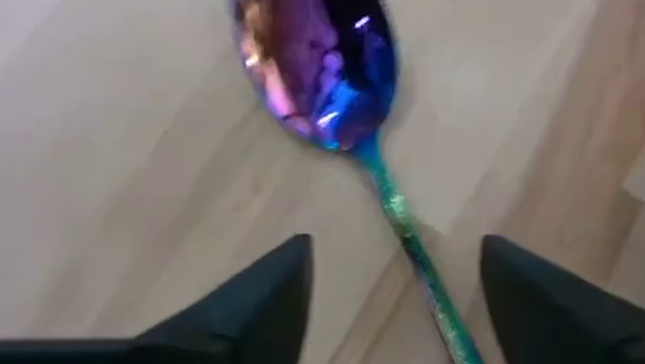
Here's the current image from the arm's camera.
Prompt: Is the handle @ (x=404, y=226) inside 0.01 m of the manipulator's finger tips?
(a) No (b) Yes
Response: a

